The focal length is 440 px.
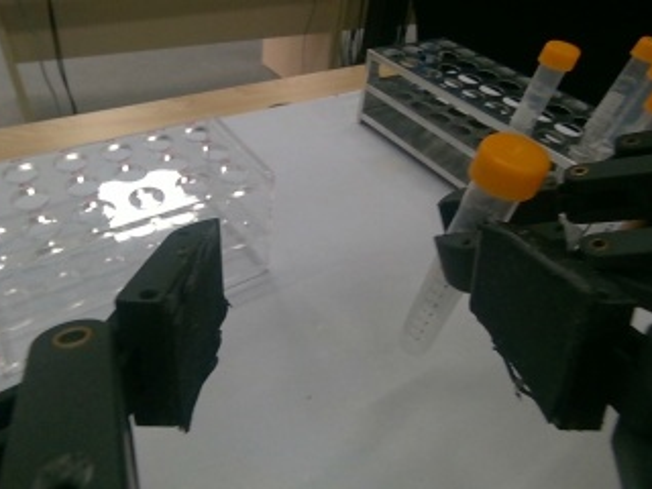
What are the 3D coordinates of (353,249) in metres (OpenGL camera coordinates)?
(0.019, -0.004, -0.310)

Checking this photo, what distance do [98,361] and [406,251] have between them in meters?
0.269

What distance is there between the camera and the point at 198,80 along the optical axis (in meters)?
2.053

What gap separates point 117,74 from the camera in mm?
2001

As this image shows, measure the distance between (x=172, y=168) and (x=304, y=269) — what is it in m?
0.105

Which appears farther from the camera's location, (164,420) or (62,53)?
(62,53)

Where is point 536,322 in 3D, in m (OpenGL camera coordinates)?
(0.040, -0.015, -0.086)

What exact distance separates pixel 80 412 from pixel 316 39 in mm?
1937

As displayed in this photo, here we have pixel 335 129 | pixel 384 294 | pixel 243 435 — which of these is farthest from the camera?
pixel 335 129

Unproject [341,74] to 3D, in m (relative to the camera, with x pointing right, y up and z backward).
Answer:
(0.020, 0.227, -0.591)

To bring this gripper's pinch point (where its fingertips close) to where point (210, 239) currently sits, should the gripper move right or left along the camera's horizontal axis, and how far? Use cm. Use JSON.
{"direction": "left", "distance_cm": 2.9}

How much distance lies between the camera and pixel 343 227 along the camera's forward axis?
327 millimetres

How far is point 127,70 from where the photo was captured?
2051mm

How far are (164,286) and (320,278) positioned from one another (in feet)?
0.702

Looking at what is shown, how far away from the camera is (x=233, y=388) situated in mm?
221

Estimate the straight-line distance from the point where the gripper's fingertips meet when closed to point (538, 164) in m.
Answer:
0.068

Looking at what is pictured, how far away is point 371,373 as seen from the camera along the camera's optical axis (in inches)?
9.39

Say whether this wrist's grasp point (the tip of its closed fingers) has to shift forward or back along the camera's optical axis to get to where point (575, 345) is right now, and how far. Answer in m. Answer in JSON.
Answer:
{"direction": "back", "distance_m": 0.036}

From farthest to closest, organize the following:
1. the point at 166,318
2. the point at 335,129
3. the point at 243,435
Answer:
the point at 335,129
the point at 243,435
the point at 166,318

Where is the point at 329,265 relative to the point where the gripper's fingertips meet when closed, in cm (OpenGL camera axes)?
(-0.2, -1.2, -18.3)

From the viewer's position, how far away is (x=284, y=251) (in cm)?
30.0

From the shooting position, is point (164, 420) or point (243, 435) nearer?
point (164, 420)

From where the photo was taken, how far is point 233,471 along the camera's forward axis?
0.631 ft

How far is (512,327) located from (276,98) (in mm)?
469

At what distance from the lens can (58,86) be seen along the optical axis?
1398 mm

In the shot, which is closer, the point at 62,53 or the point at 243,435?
the point at 243,435

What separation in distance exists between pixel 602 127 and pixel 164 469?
1.186ft
